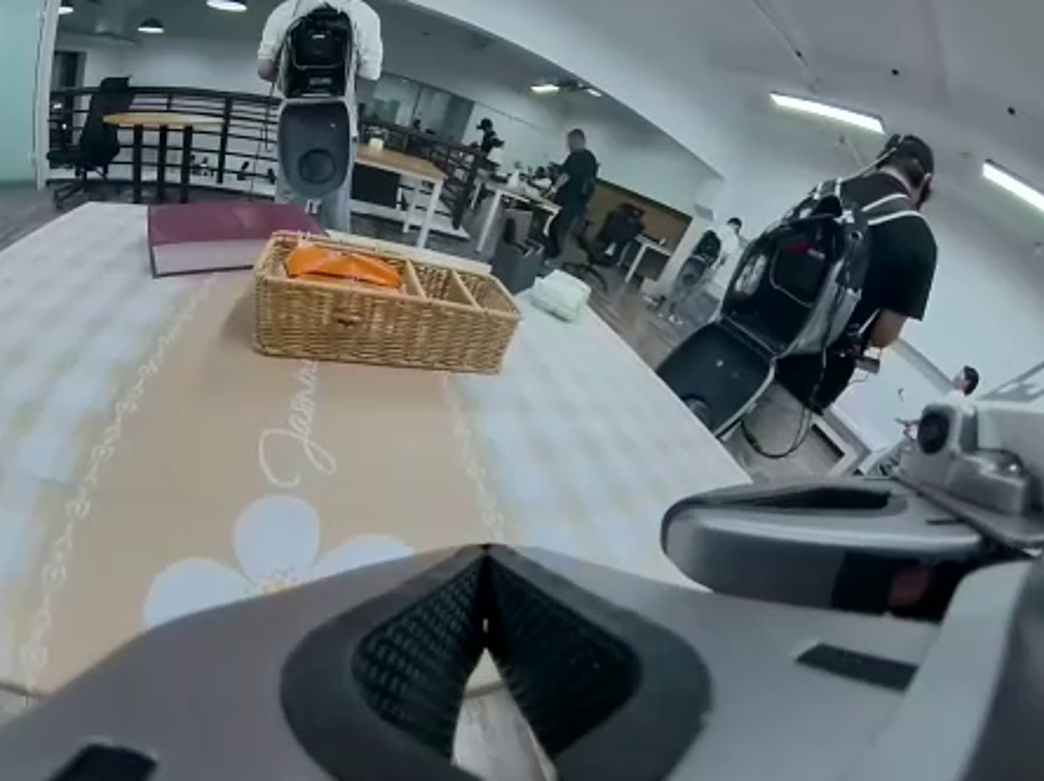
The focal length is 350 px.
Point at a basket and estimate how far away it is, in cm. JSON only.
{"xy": [388, 303], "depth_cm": 35.9}
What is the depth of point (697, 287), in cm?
410.6
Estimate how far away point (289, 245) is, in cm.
39.2
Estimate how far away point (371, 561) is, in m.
0.223
